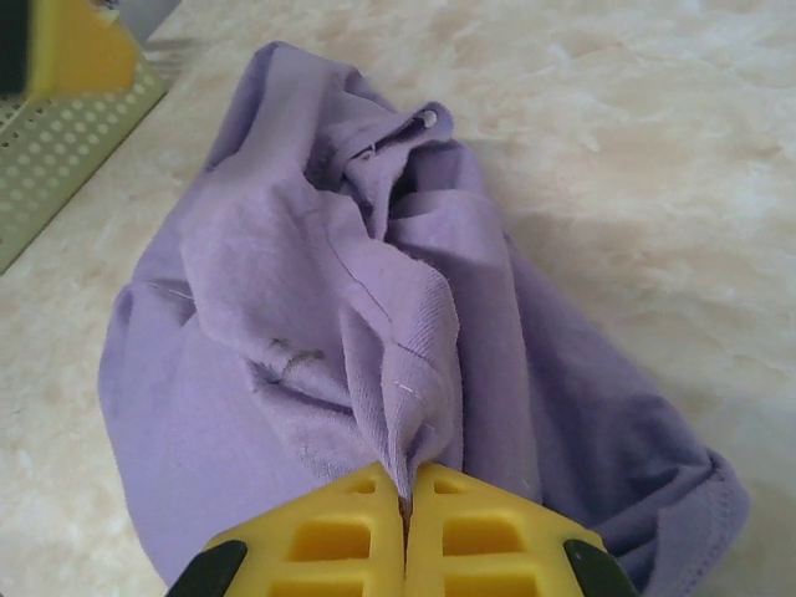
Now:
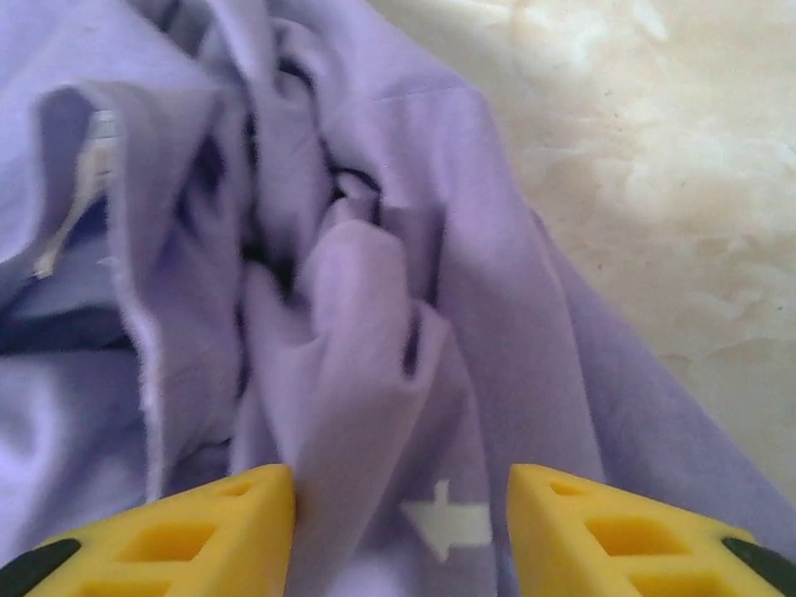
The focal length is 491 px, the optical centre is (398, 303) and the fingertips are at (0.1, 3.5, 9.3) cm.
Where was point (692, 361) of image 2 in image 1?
[605, 324]
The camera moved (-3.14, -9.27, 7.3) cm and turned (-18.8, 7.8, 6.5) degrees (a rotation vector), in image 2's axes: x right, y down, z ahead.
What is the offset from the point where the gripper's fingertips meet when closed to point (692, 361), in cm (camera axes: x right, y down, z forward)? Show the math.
In image 1: (605, 324)
Lens distortion: small
Corrected for the turn = (605, 324) rotated by (18.8, -7.8, -6.5) degrees = (529, 142)
Disparity in y = 142 - 361 = -219 px
Pixels from centre = 142 - 303 = -161 px
Depth = (focal length * move down - pixels from centre * move ahead) / disparity = (491 * (-9.27) - (-161) * 7.3) / (-219) = (-4551.57 - (-1175.3)) / (-219) = -3376.27 / (-219) = 15.4 cm
Right of the camera = (x - centre x) * depth / focal length = (692 - 398) * 15.4 / 491 = 9.2 cm
Down from the camera = (y - centre y) * depth / focal length = (361 - 303) * 15.4 / 491 = 1.8 cm
Offset = (right, down, depth) - fingertips = (9.2, 1.8, 15.4) - (0.1, 3.5, 9.3) = (9.1, -1.7, 6.1) cm
Is that point where the fingertips would close? no
